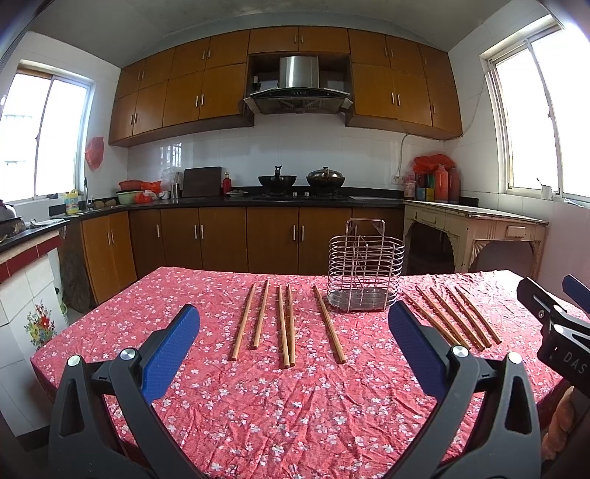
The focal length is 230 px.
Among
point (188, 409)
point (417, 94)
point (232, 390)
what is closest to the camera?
point (188, 409)

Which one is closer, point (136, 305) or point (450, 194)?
point (136, 305)

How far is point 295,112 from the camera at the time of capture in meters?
1.85

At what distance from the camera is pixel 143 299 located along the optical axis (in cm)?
39.6

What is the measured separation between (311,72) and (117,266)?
2304 mm

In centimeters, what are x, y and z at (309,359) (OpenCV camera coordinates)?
(2.0, 16.3, 27.9)

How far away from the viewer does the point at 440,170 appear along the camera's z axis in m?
1.60

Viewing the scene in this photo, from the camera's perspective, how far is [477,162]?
1.39 m

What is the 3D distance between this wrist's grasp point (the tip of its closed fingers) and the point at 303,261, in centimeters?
150.3

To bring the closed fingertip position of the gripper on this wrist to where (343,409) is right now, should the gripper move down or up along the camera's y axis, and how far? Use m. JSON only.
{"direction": "down", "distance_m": 0.149}

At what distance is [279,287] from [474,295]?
0.49m

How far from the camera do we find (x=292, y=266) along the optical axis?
1640 millimetres

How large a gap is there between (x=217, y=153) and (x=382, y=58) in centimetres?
180.4

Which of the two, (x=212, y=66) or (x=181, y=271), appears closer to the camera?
(x=181, y=271)

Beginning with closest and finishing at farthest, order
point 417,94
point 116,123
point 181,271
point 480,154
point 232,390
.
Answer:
1. point 232,390
2. point 181,271
3. point 480,154
4. point 417,94
5. point 116,123

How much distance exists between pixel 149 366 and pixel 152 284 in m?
0.51

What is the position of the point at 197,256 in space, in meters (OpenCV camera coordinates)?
(-0.748, 0.134, 1.652)

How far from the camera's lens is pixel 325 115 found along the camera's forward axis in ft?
6.23

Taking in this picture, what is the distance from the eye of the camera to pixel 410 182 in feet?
6.21

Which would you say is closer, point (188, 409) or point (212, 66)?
point (188, 409)

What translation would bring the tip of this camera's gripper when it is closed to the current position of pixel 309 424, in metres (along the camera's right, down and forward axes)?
(0.015, 0.152, 0.042)

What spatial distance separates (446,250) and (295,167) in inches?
56.98

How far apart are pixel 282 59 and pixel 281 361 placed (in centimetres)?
213.6

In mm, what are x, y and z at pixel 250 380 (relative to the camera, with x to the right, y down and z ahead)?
(-53, 171, 236)

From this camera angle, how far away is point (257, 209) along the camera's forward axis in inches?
61.16

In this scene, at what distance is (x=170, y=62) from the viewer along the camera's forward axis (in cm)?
146.1

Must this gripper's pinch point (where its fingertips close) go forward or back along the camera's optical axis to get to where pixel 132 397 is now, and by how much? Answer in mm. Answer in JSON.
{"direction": "back", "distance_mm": 88}
